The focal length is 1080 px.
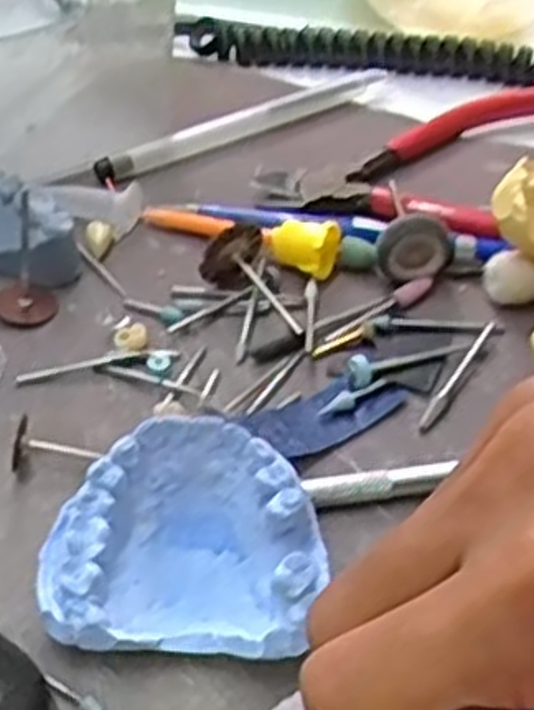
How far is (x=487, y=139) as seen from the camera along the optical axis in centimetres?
42.4

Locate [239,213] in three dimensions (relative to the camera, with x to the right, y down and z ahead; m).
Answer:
(-0.010, -0.049, 0.384)

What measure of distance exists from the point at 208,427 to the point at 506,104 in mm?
229

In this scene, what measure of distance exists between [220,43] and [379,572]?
1.087ft

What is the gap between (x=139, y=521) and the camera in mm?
271

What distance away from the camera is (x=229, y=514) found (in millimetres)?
272

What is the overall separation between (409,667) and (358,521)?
0.135m

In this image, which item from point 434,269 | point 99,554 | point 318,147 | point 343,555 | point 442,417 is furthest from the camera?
point 318,147

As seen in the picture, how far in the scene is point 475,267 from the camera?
36.6cm

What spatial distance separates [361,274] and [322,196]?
3.5 cm

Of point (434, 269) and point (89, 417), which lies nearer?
point (89, 417)

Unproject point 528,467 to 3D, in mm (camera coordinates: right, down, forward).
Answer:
(40, 18, 169)

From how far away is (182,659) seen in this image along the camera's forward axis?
261 mm

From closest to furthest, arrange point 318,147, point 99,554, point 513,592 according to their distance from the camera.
point 513,592
point 99,554
point 318,147

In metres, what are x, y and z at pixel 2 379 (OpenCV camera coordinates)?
(-0.082, 0.008, 0.330)

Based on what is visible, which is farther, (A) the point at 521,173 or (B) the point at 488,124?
(B) the point at 488,124

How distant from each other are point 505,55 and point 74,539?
290 millimetres

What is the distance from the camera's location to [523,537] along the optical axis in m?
0.157

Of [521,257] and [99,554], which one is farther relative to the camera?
[521,257]

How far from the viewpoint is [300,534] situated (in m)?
0.267

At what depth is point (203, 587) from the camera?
0.881 ft

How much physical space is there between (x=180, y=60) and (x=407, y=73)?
0.310ft

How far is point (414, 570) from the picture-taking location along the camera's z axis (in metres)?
0.176
